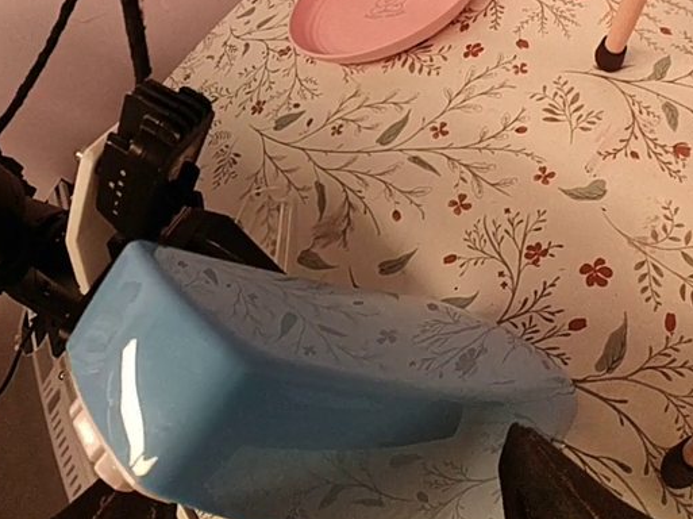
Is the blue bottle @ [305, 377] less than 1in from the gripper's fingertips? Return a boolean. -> False
